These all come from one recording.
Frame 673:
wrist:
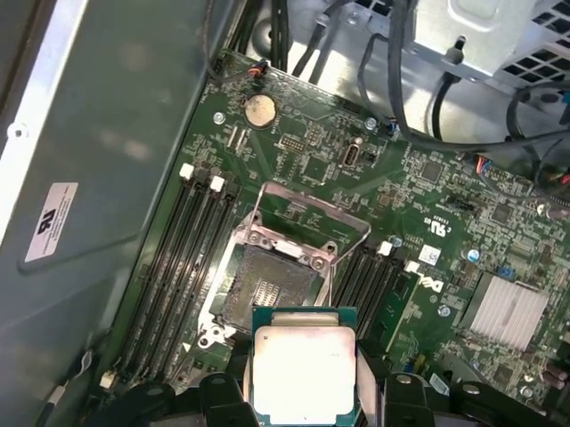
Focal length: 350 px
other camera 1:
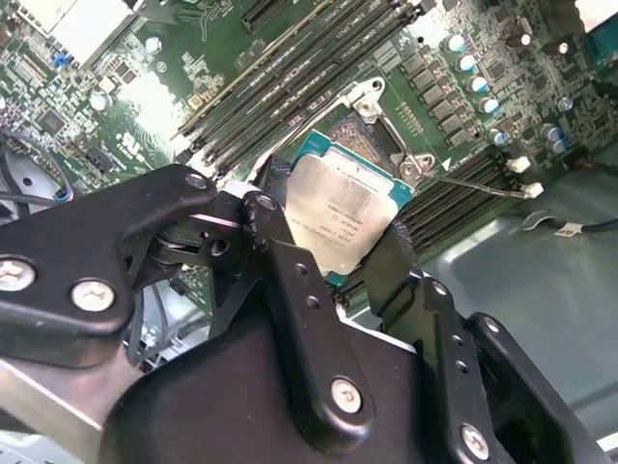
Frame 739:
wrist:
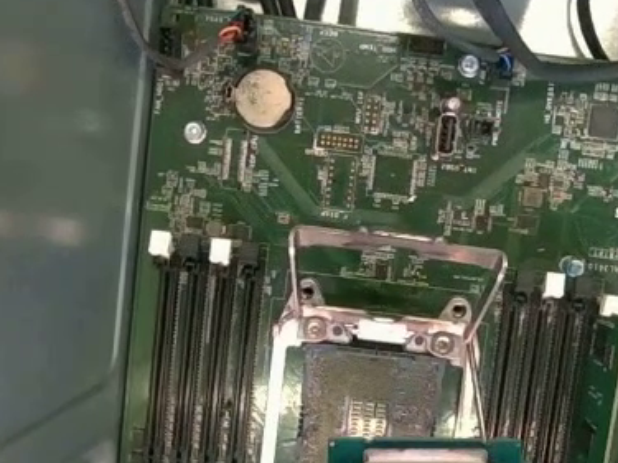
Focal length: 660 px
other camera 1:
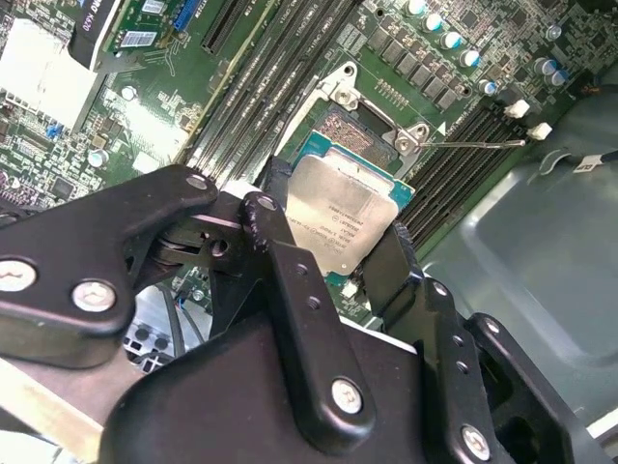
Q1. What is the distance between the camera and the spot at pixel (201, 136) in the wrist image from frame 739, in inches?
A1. 9.7

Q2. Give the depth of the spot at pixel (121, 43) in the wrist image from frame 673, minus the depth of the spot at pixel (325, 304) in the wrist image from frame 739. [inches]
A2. -4.7

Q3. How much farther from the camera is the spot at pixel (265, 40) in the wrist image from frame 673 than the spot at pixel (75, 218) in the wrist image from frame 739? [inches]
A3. 1.7

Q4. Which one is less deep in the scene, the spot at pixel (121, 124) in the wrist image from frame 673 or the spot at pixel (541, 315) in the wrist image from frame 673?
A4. spot at pixel (121, 124) in the wrist image from frame 673

